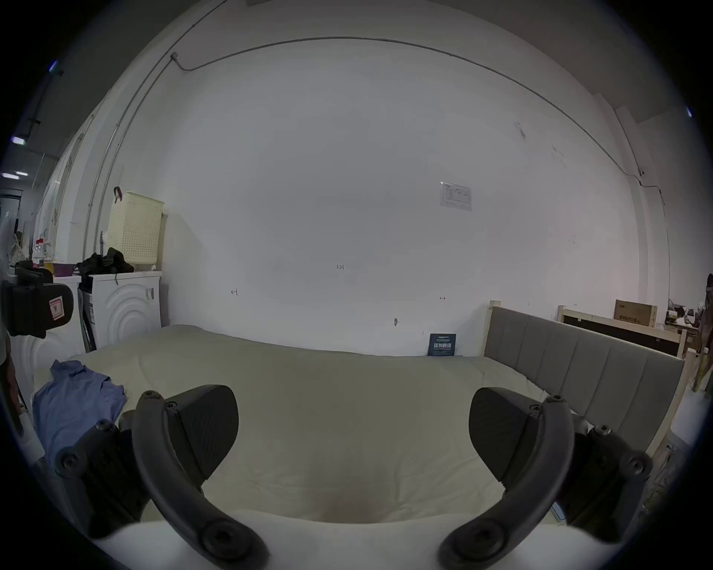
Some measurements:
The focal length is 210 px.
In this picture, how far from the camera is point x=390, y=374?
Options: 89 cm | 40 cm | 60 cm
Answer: 89 cm
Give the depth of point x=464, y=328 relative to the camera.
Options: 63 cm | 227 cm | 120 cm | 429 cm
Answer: 120 cm
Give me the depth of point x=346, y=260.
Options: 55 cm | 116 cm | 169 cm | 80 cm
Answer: 116 cm
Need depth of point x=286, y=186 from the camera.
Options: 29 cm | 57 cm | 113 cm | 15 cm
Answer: 113 cm
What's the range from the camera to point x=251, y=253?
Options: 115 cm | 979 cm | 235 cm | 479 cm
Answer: 115 cm
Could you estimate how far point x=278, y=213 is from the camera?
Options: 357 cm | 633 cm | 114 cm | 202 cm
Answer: 114 cm
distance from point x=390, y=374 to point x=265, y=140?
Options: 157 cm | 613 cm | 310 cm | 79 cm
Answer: 157 cm
